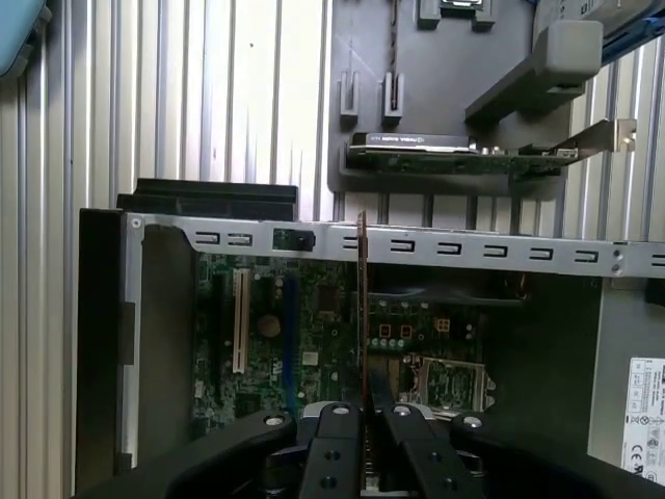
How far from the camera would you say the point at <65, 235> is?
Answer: That's 0.356 m.
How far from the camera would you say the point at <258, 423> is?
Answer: That's 0.106 m.
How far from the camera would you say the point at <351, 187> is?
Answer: That's 0.355 m.
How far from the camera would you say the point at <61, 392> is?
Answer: That's 0.362 m.
